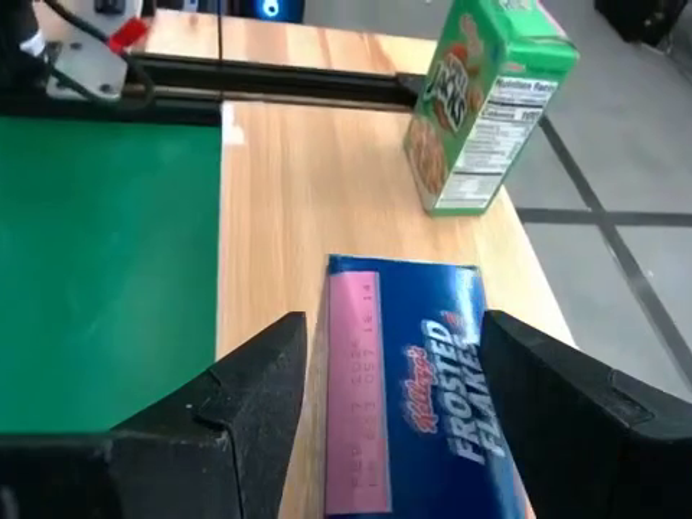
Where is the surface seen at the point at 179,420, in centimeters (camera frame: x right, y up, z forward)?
(-2.1, -2.1, 6.1)

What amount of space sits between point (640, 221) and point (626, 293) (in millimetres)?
398

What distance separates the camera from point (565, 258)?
1532 millimetres

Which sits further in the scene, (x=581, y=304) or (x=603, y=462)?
(x=581, y=304)

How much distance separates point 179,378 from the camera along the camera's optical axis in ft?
0.853

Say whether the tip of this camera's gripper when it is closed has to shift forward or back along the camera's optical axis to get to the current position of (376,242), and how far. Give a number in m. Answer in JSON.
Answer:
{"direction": "forward", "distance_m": 0.176}

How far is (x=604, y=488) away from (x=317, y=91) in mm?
406

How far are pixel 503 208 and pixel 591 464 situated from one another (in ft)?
0.897

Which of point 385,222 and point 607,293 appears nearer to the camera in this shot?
point 385,222

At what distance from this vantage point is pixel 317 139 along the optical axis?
12.99 inches

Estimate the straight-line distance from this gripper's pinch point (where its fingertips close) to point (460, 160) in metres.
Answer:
0.179

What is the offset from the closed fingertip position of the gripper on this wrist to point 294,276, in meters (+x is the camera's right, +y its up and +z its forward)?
(-0.042, 0.009, 0.152)

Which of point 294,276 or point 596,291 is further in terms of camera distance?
point 596,291

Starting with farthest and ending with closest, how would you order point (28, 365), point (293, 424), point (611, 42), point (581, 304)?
point (611, 42)
point (581, 304)
point (28, 365)
point (293, 424)

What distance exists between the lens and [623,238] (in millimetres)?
1640

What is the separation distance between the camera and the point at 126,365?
0.851ft

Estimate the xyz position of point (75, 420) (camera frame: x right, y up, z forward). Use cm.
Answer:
(-13.6, -8.1, 23.9)

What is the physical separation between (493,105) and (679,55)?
3234 millimetres

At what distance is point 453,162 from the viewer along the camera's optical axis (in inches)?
10.51

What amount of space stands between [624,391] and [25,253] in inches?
12.78

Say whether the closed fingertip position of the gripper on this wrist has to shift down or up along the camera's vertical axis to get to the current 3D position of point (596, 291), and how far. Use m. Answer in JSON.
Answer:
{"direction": "down", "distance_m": 0.085}

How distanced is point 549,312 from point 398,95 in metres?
0.256

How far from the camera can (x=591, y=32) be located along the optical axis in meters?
2.664

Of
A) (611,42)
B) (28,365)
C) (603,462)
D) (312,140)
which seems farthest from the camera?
(611,42)

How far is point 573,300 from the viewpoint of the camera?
143.0cm

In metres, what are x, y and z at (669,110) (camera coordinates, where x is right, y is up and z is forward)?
(1.615, 0.745, 2.274)

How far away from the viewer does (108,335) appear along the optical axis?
268 millimetres
